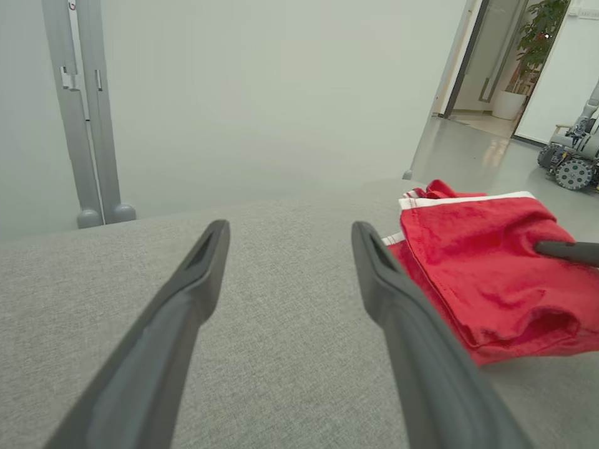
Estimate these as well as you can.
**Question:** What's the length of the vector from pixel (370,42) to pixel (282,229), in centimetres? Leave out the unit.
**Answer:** 64.6

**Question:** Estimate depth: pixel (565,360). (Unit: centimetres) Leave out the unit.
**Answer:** 28.7

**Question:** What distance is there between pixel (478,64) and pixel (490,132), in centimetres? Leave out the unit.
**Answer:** 78.8

